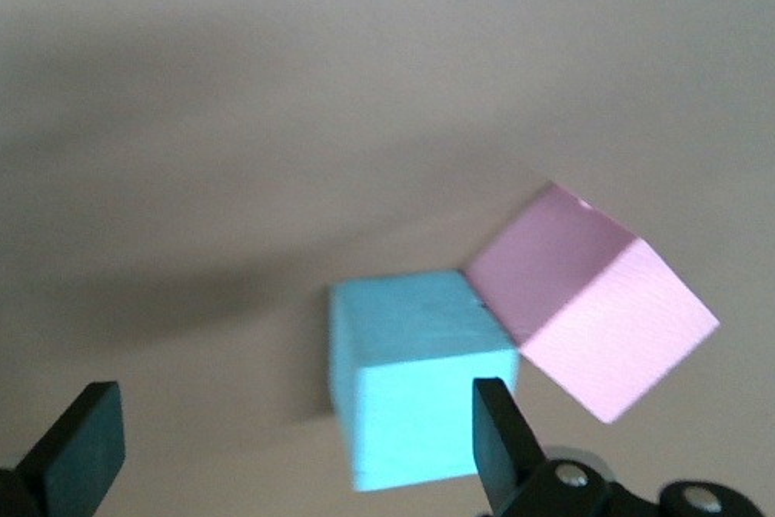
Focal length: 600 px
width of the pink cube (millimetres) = 59
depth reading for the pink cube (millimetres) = 213
